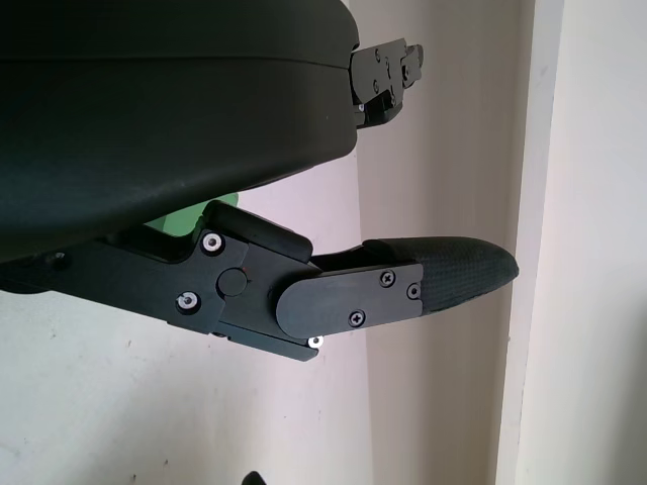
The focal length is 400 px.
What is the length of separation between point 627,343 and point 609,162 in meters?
0.222

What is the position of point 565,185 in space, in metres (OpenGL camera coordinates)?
(0.267, 0.059, -0.433)

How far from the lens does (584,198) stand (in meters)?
0.431

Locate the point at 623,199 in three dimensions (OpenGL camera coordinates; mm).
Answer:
(321, 42, -420)

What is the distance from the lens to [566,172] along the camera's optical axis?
42.8 cm

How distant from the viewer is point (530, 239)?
458mm

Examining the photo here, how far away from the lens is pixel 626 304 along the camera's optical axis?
454 millimetres

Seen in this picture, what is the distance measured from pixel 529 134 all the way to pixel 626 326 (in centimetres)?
25.9

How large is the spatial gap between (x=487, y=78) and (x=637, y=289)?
0.960ft

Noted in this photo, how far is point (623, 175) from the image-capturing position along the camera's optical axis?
413mm

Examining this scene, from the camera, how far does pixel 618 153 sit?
408 millimetres

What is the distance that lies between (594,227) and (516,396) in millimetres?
244

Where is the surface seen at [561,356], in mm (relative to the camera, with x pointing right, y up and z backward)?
(304, -150, -501)

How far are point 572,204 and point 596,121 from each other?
89 millimetres

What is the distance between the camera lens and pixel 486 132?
457mm

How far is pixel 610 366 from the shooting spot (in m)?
0.487

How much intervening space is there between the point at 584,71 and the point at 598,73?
13 mm

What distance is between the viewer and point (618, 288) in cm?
45.1
